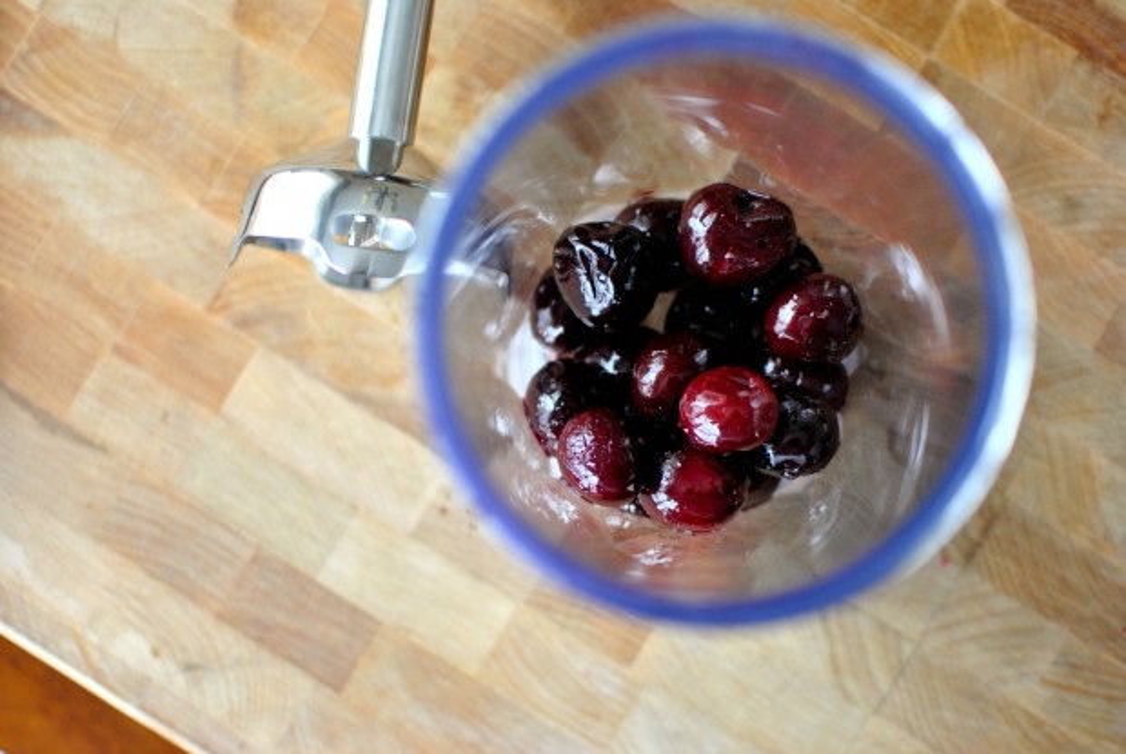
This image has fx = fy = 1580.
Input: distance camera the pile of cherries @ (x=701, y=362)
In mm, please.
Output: 285 millimeters
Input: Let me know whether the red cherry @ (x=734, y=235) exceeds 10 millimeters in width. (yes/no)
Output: yes
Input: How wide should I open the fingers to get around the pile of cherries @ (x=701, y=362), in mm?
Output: 63 millimeters
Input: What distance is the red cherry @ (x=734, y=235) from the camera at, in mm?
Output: 281 millimeters
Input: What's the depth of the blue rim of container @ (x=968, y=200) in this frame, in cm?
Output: 24.9 centimeters
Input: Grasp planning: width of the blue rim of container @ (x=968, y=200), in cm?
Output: 9.6 centimeters
